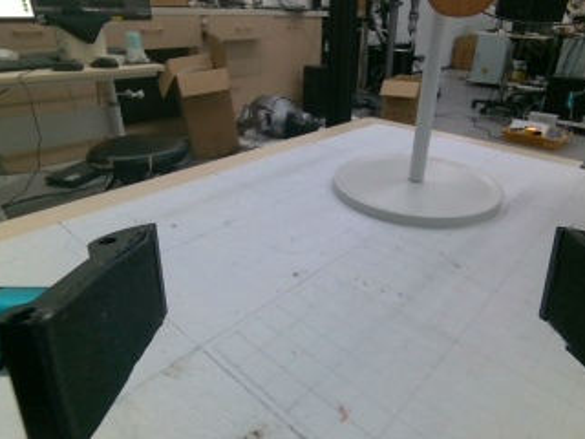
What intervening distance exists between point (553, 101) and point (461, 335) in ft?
11.927

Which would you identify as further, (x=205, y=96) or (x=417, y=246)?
(x=205, y=96)

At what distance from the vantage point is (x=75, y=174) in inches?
86.33

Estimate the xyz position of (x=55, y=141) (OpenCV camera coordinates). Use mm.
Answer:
(-1183, -389, 2040)

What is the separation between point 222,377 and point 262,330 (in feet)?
0.154

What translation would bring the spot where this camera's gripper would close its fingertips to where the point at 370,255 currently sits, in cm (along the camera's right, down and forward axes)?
(5.8, 2.6, 25.7)

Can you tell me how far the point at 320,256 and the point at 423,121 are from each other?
0.711ft

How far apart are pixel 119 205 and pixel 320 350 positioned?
31.3 cm

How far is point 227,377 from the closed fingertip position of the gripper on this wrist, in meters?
0.172

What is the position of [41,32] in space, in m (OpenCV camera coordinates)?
(-1.303, -0.974, 2.116)

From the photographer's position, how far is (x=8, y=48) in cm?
206.0

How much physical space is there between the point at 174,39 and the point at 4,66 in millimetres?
1380

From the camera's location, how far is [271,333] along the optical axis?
28.1 centimetres

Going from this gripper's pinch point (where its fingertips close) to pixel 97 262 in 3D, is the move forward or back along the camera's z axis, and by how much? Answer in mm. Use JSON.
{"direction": "back", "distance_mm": 40}

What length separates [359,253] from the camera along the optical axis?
0.373 m

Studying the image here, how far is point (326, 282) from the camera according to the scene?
0.333 meters

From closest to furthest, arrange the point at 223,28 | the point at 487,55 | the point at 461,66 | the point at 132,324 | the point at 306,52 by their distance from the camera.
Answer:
the point at 132,324 → the point at 223,28 → the point at 306,52 → the point at 487,55 → the point at 461,66

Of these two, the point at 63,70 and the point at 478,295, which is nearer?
the point at 478,295

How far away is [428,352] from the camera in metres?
0.263

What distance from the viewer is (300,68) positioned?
344.8 centimetres

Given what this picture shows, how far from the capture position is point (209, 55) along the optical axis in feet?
8.703

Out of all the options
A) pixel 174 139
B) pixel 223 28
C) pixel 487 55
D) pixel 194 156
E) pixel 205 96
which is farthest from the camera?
pixel 487 55

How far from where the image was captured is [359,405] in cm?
22.9

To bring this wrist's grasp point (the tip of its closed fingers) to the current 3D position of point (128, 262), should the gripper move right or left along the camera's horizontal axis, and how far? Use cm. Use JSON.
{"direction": "left", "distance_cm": 4.7}

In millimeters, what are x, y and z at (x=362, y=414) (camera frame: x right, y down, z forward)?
(40, 111, 224)

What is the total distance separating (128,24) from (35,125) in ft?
2.806

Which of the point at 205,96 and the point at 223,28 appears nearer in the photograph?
the point at 205,96
